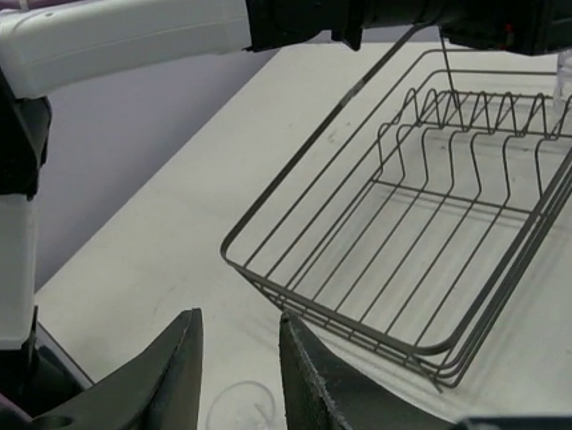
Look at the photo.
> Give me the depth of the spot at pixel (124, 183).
36.4 inches or so.
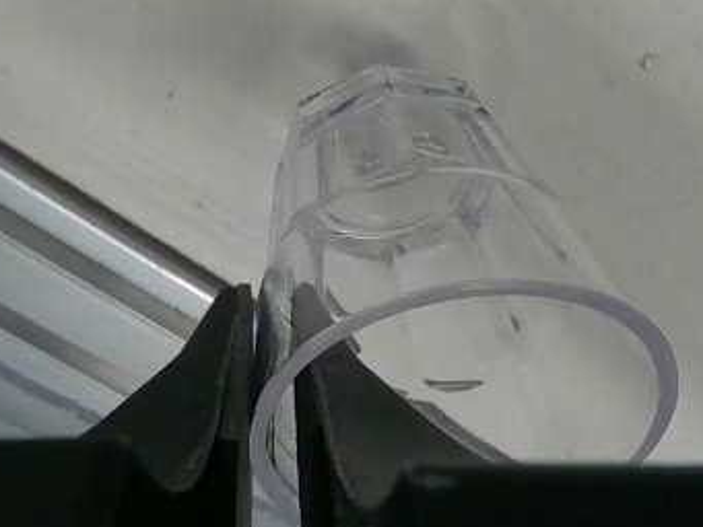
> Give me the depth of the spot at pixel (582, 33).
7.2 inches or so.
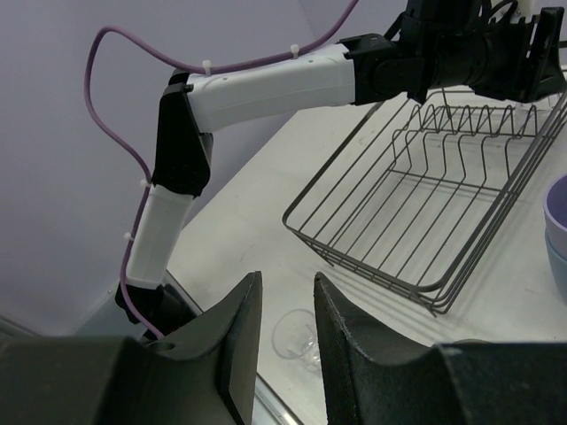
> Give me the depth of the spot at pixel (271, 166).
33.3 inches or so.
